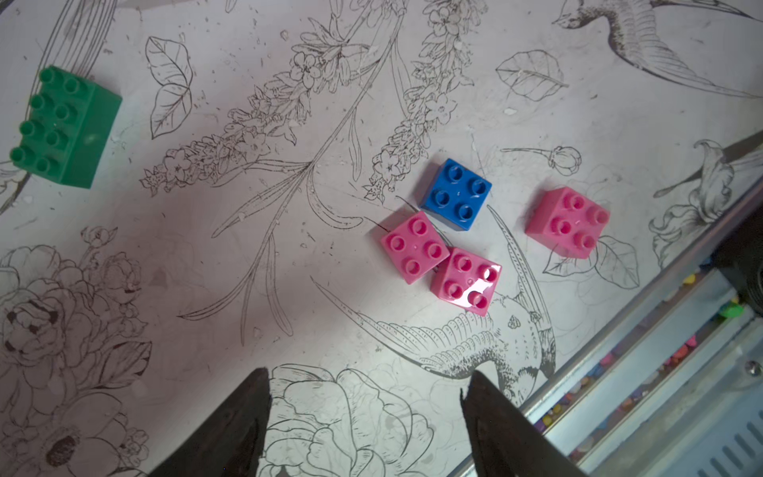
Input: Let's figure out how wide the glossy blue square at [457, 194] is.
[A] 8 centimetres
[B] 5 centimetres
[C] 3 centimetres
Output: [C]
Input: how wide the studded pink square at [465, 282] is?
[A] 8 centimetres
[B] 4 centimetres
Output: [B]
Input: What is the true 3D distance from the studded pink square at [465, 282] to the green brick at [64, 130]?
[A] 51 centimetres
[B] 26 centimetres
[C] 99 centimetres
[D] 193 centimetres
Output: [B]
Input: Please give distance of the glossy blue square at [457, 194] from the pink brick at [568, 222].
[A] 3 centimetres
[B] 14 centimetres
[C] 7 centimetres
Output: [C]
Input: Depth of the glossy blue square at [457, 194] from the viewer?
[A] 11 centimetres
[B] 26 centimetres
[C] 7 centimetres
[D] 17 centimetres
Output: [D]
